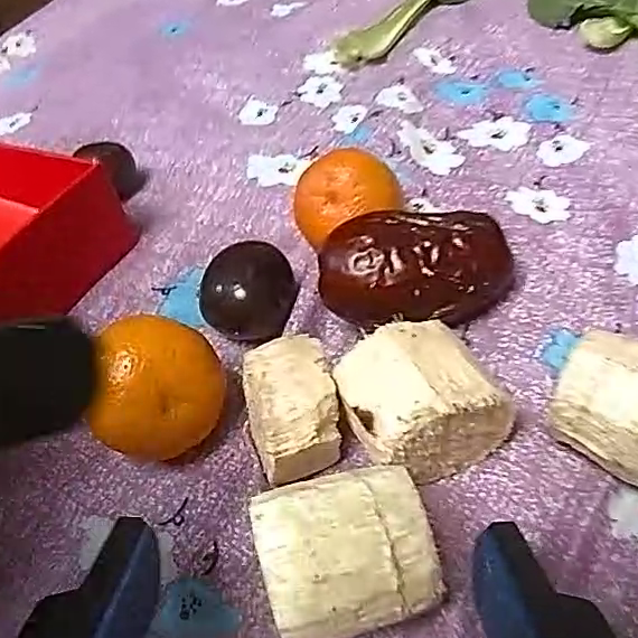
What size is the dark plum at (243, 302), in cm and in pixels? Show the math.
Real size ≈ 2.8 cm
Opposite edges: (227, 337), (270, 244)
Apparent size = √((270 − 227)² + (337 − 244)²) = 102 px
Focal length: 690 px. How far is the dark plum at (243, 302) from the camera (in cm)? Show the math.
Depth = focal length × real size ÷ apparent size = 690 × 2.8 ÷ 102 = 18.9 cm
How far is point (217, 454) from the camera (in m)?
0.17
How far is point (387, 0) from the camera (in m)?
0.34
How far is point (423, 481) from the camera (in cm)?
15.2
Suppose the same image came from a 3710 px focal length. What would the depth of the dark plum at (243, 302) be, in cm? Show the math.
Depth = focal length × real size ÷ apparent size = 3710 × 2.8 ÷ 102 = 101.8 cm
